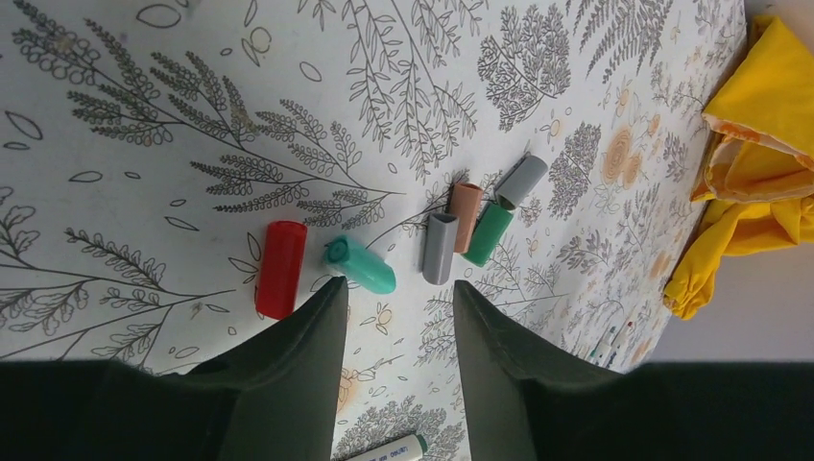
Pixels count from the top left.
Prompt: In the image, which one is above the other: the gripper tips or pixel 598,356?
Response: The gripper tips

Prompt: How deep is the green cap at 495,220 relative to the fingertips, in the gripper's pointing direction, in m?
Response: 0.053 m

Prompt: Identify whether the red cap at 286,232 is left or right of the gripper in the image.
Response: Left

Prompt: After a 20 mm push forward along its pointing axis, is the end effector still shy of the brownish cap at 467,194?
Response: Yes

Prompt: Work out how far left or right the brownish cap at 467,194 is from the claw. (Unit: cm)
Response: 2.7 cm to the right

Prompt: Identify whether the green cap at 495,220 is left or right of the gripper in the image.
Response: Right

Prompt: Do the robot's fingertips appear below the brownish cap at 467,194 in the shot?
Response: Yes

